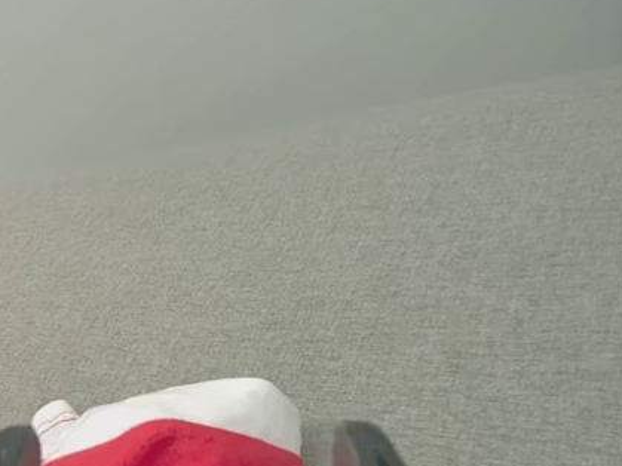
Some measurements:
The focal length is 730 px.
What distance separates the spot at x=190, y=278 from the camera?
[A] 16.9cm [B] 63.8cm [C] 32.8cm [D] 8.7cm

[C]

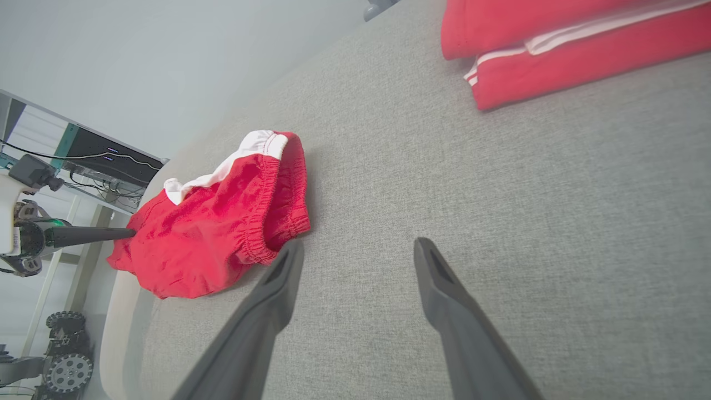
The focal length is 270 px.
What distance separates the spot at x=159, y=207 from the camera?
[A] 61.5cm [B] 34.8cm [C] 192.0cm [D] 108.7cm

[B]

